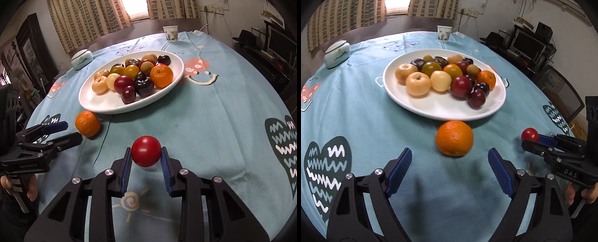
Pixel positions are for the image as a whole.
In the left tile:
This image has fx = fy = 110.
How distant is the point at 91,151 from the light blue tablecloth seen at 213,121? Tell me briefly. ~20 cm
How much is the distance from the small red fruit seen at 146,151 to the point at 89,79? Tell me briefly. Around 28 cm, point to point.
Is the light blue tablecloth seen at 213,121 less than 9.1 cm from the camera? (Y/N) N
What is the distance between the camera and the small red fruit seen at 146,151? Tell me briefly. That's 10 cm.
So how far away from us is the point at 138,27 in this picture? Tell me briefly. It's about 86 cm away.
Give the depth of the point at 89,79 relative to the camera. Tell me briefly. 28 cm from the camera.
Determine whether the point at 104,99 is positioned farther from the camera than the point at 91,151. (Y/N) Y
